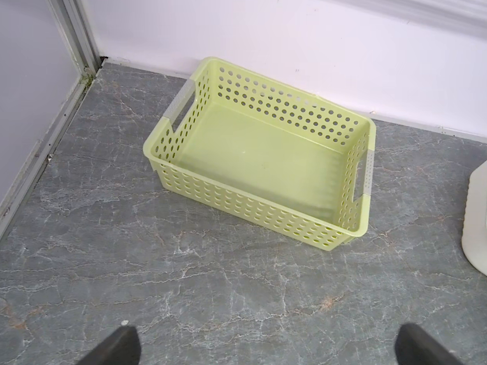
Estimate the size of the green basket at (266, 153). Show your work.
Physical size: about 29.7 cm
Edges: (164, 112), (370, 192)
Apparent size = sqrt((370 - 164)^2 + (192 - 112)^2) = 221 px
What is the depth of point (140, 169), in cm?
40.4
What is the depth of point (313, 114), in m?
0.455
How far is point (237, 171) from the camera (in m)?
0.431
